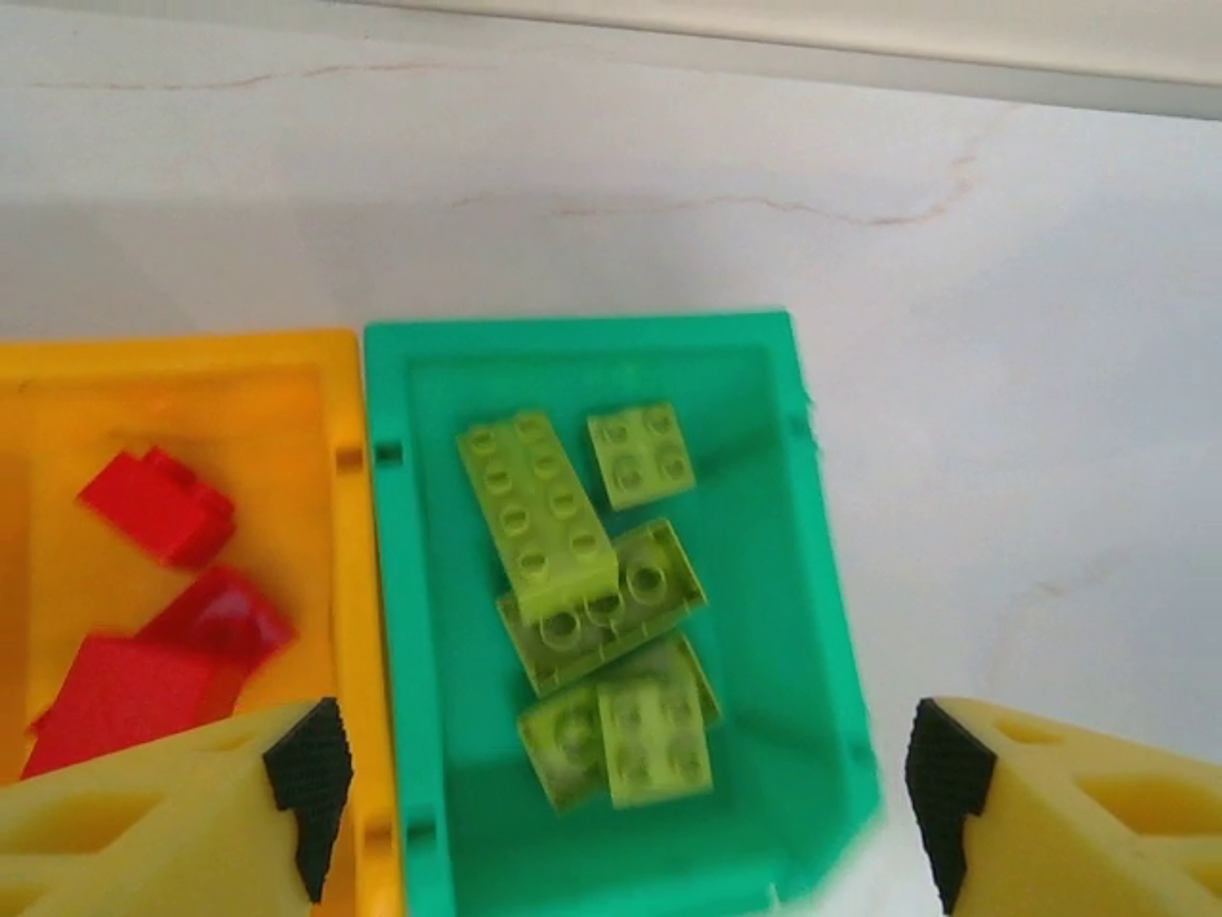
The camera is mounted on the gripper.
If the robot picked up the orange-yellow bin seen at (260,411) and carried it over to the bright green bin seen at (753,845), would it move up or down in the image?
Down.
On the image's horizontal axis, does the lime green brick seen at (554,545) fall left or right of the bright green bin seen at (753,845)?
Left.
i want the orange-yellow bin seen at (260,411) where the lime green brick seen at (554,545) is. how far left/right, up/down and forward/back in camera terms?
Right 3.2 inches, then down 1.6 inches, then forward 0.7 inches.
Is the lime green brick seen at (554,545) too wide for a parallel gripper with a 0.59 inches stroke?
Yes.
